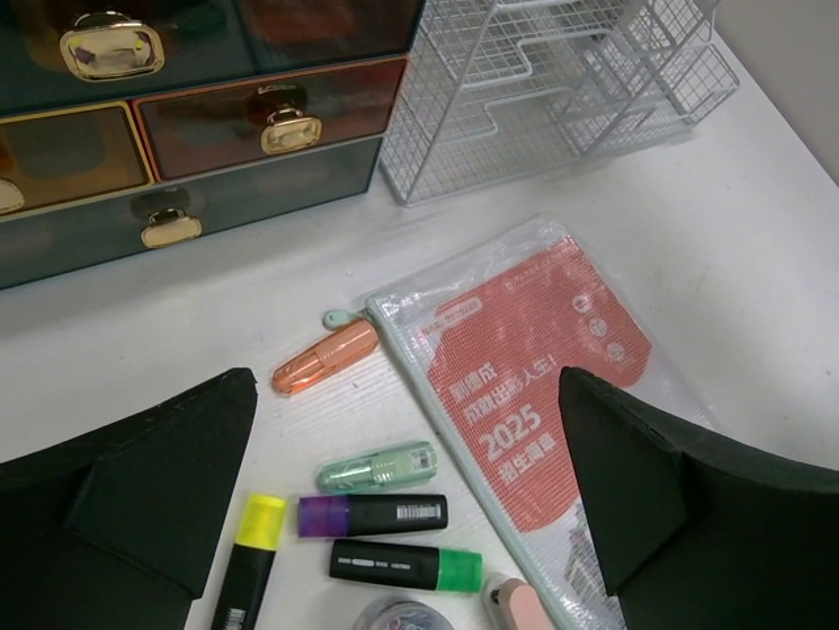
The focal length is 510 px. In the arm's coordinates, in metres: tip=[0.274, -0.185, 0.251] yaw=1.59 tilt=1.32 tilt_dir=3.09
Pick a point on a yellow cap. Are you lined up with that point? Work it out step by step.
Yellow cap: at (264, 517)
Where the gripper would land if lowered vertically: (330, 480)
Gap right in the image ~ -0.041 m
Gap up in the image ~ -0.025 m
Image right, in the arm's axes = (cos(yaw), sin(yaw)) = (cos(1.59), sin(1.59)) = (-0.019, 1.000)
Image up, in the arm's axes = (-sin(yaw), cos(yaw)) = (-1.000, -0.019)
Move = gap right * image right + gap up * image up = -0.041 * (-0.019, 1.000) + (-0.025) * (-1.000, -0.019) = (0.026, -0.041) m
Target = tip + move = (0.274, -0.185) + (0.026, -0.041) = (0.300, -0.226) m
Length of the move = sqrt(0.026**2 + (-0.041)**2) = 0.049 m
Lined up (within 0.02 m)? 0.049 >= 0.02, so no
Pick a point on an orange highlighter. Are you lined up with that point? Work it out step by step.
Orange highlighter: at (350, 341)
Where the gripper would land if lowered vertically: (330, 480)
Gap right in the image ~ 0.008 m
Gap up in the image ~ 0.102 m
Image right, in the arm's axes = (cos(yaw), sin(yaw)) = (cos(1.59), sin(1.59)) = (-0.019, 1.000)
Image up, in the arm's axes = (-sin(yaw), cos(yaw)) = (-1.000, -0.019)
Move = gap right * image right + gap up * image up = 0.008 * (-0.019, 1.000) + 0.102 * (-1.000, -0.019) = (-0.102, 0.006) m
Target = tip + move = (0.274, -0.185) + (-0.102, 0.006) = (0.172, -0.179) m
Length of the move = sqrt((-0.102)**2 + 0.006**2) = 0.102 m
Lined up (within 0.02 m)? 0.102 >= 0.02, so no
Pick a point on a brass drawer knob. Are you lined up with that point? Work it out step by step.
Brass drawer knob: at (109, 46)
Where the gripper would land if lowered vertically: (330, 480)
Gap right in the image ~ -0.120 m
Gap up in the image ~ 0.148 m
Image right, in the arm's axes = (cos(yaw), sin(yaw)) = (cos(1.59), sin(1.59)) = (-0.019, 1.000)
Image up, in the arm's axes = (-sin(yaw), cos(yaw)) = (-1.000, -0.019)
Move = gap right * image right + gap up * image up = -0.120 * (-0.019, 1.000) + 0.148 * (-1.000, -0.019) = (-0.146, -0.123) m
Target = tip + move = (0.274, -0.185) + (-0.146, -0.123) = (0.128, -0.308) m
Length of the move = sqrt((-0.146)**2 + (-0.123)**2) = 0.191 m
Lined up (within 0.02 m)? 0.191 >= 0.02, so no
